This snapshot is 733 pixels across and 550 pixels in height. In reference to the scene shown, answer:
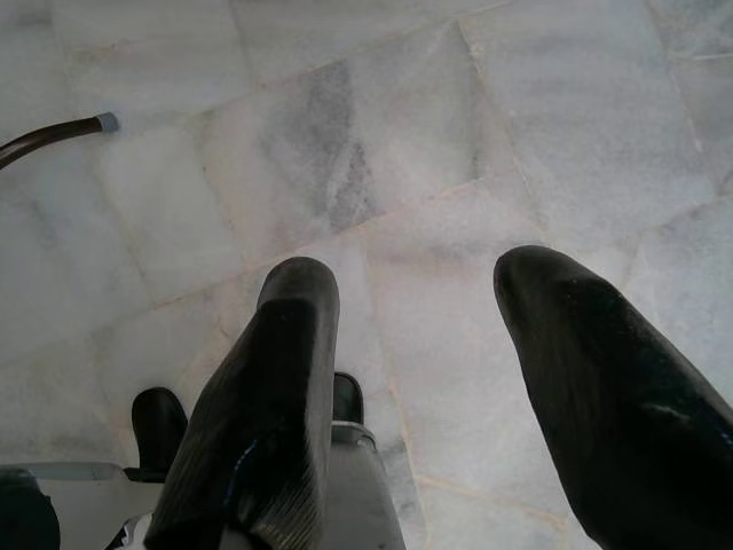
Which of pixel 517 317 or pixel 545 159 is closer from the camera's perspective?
pixel 517 317

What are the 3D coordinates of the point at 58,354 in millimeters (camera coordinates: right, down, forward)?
(-445, 120, 661)

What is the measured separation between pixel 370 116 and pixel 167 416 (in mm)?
507

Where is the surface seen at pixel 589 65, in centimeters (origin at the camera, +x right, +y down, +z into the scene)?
(32.9, -30.6, 68.6)

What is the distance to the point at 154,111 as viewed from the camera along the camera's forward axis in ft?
2.274

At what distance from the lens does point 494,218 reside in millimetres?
663

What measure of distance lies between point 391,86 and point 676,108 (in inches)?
16.56

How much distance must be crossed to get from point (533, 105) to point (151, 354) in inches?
25.99

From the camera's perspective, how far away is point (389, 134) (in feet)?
2.227

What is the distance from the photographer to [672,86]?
682 millimetres

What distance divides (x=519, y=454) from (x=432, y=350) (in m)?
0.183

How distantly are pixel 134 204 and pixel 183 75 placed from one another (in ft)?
0.690

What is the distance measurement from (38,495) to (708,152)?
0.879 m

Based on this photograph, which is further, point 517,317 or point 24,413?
point 24,413

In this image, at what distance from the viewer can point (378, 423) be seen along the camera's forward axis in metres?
0.638

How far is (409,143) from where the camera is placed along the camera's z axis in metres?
0.677

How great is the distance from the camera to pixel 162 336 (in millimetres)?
658

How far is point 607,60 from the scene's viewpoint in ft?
2.254

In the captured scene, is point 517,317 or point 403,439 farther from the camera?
point 403,439

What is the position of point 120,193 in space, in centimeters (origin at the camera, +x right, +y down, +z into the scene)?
(-36.7, -11.6, 68.1)

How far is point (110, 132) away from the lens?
0.691 m
